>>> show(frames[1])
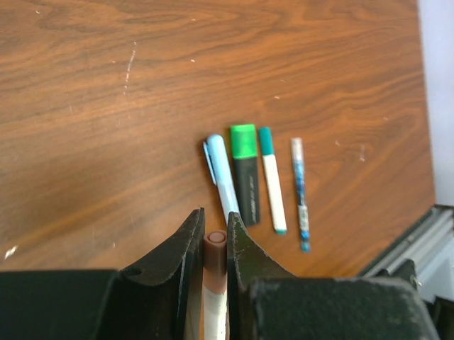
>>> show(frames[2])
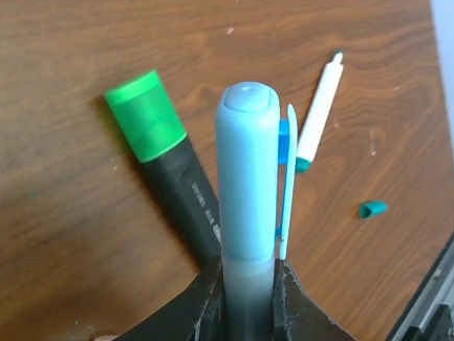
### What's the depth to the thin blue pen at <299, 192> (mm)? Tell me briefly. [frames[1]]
The z-distance from the camera to the thin blue pen at <299, 192> is 332 millimetres.

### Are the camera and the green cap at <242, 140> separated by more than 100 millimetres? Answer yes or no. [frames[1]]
yes

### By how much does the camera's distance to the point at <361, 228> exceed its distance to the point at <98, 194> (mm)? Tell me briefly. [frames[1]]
The front-to-back separation from the point at <98, 194> back to the point at <361, 228> is 200 millimetres.

